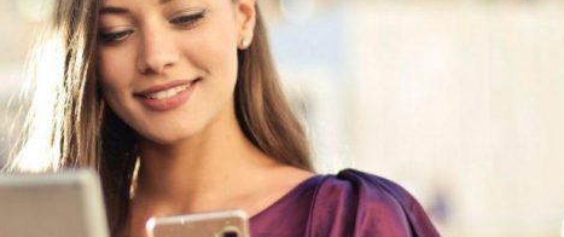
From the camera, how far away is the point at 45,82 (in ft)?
5.46

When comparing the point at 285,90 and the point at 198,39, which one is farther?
the point at 285,90

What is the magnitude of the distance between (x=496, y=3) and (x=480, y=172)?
15.8 ft

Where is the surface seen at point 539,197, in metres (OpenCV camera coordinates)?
(5.40, 1.66, 35.23)

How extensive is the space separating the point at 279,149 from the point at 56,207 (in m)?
0.95

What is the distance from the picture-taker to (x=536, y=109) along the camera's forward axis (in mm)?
36391

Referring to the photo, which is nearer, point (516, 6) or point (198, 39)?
point (198, 39)

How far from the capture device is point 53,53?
163 cm

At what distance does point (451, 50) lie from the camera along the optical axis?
35773 mm

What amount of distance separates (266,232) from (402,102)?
32.8m

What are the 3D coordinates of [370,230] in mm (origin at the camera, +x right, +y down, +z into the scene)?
(80, 101, 1510)

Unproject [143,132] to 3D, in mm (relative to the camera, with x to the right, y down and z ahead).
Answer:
(-131, 13, 1569)

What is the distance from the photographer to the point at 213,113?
1583 millimetres

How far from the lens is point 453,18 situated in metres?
35.9

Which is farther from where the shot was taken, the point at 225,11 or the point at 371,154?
the point at 371,154

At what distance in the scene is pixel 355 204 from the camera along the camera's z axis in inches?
60.6

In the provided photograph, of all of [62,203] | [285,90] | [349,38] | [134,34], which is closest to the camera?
[62,203]

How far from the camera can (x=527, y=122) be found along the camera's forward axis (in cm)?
3638

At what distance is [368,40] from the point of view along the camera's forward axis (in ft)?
111

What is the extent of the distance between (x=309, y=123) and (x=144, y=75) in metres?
0.47

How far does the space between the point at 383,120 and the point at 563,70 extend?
5138 millimetres

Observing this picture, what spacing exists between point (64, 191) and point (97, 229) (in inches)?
1.0

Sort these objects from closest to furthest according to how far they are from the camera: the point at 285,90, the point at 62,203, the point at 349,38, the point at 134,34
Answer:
the point at 62,203 → the point at 134,34 → the point at 285,90 → the point at 349,38
